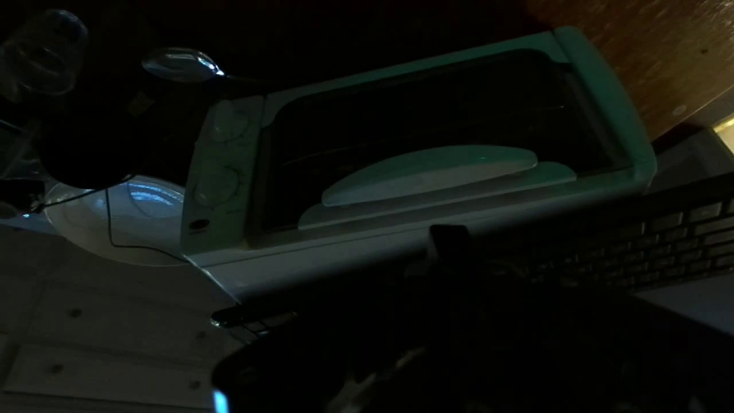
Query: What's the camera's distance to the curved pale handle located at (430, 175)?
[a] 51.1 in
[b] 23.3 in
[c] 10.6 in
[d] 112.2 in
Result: [c]
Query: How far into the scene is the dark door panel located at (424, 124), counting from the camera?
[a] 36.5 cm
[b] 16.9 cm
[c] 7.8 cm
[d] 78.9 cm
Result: [a]
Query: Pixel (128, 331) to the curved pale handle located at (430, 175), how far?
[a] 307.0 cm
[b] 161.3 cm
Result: [b]
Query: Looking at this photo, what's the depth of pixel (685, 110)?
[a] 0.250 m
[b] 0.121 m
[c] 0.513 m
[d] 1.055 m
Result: [c]
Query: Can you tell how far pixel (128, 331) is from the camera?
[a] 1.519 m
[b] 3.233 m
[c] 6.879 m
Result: [a]
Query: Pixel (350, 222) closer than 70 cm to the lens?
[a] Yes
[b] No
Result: [a]
